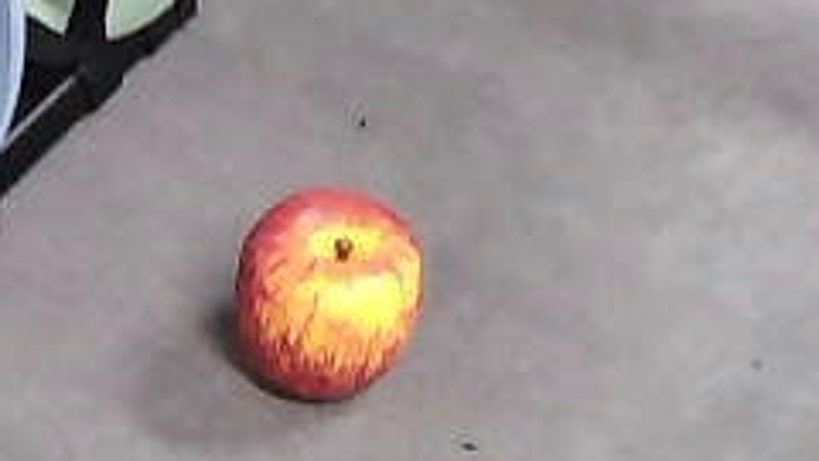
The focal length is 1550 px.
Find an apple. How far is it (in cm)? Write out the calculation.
Pixel: (329, 278)
Endpoints: (329, 189), (329, 397)
Apparent span = 397 − 189 = 208 px
True span ≈ 7.9 cm
Distance from the camera = focal length × true span ÷ apparent span = 1550 × 7.9 ÷ 208 = 58.9 cm
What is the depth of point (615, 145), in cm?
70.4
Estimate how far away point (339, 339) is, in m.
0.566
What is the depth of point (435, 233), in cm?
66.7
